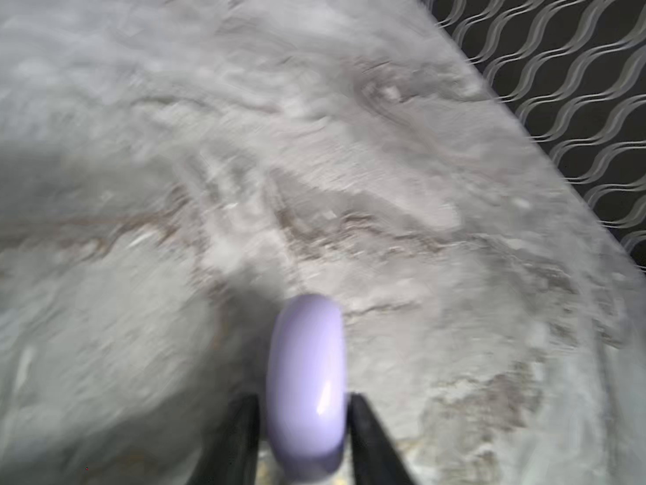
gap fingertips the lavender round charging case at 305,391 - 30 mm
